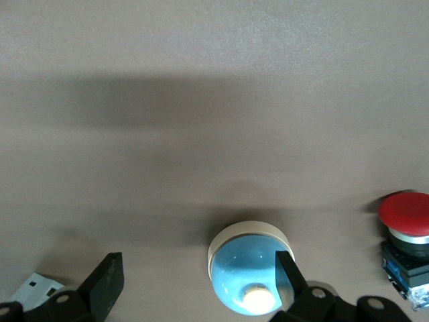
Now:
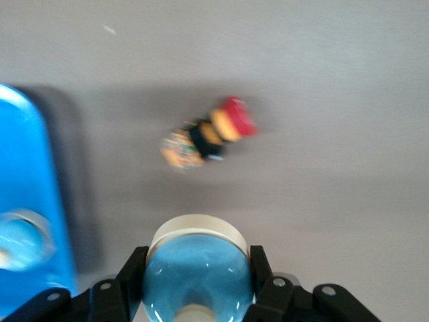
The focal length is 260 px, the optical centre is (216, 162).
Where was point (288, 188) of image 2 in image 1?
[28, 112]
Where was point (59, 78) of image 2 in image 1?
out of view
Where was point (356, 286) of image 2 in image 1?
[165, 269]
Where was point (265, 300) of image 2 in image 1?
on the gripper
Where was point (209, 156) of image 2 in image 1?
out of view
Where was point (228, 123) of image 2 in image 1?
out of view
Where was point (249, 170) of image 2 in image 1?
out of view
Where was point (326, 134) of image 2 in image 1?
[65, 13]
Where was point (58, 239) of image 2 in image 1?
out of view
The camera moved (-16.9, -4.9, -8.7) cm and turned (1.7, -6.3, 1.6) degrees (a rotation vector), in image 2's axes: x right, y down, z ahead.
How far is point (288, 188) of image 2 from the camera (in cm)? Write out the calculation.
Match in image 1: (28, 112)
Lens distortion: small
Corrected for the turn = (28, 112) rotated by (-1.7, 6.3, -1.6) degrees = (68, 128)
Parallax in x = 68 − 288 = -220 px
Pixels from centre = 68 − 216 = -148 px
Depth = (focal length × move right − pixels from centre × move ahead) / parallax = (260 × (-16.9) − (-148) × (-8.7)) / (-220) = (-4394 − 1287.6) / (-220) = -5681.6 / (-220) = 25.8 cm
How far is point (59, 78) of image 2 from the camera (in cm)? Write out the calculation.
Match in image 1: out of view, so can't triangulate
Depth by eye ≈ 24.2 cm
